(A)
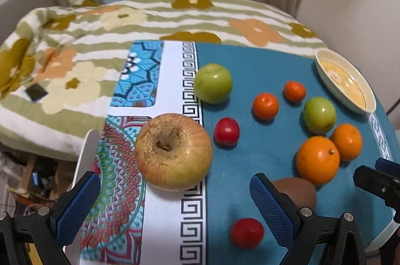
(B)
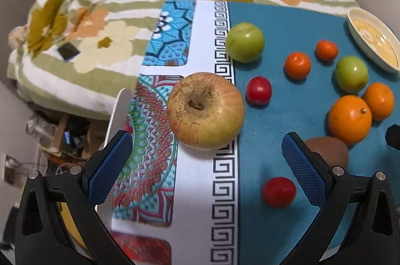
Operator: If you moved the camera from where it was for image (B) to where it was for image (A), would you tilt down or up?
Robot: Up
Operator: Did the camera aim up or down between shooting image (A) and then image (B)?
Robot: Down
